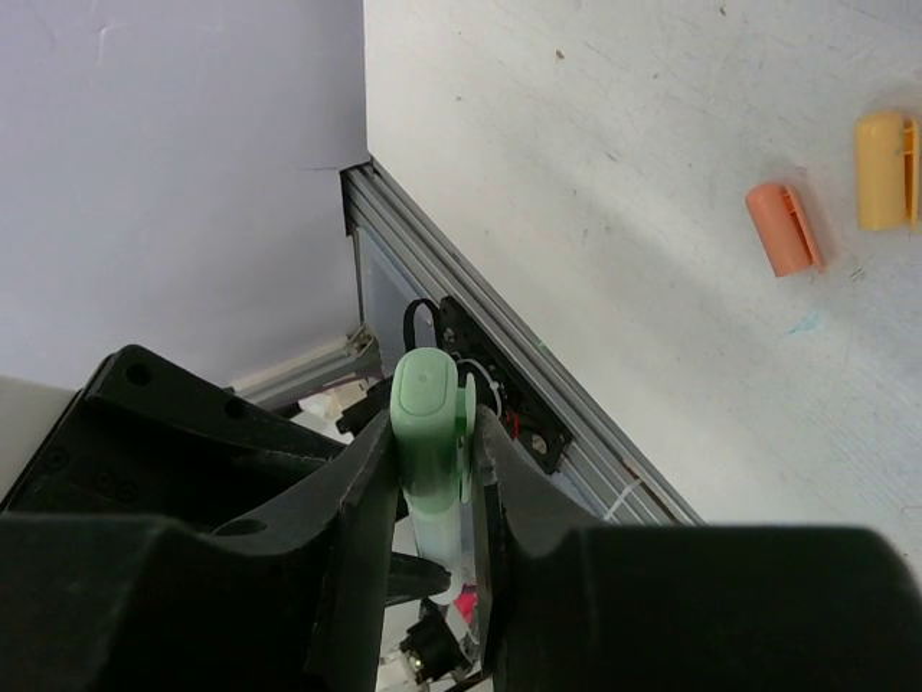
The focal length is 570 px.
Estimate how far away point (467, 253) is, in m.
0.509
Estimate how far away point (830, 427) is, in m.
0.272
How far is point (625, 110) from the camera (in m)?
0.301
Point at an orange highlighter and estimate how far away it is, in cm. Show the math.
Location: (775, 209)
Endpoints: (765, 184), (801, 270)
Apparent size = √((801 - 765)² + (270 - 184)²) = 93 px
Physical size ≈ 3.9 cm
Distance from the camera = focal length × physical size / apparent size = 570 × 3.9 / 93 = 23.9 cm
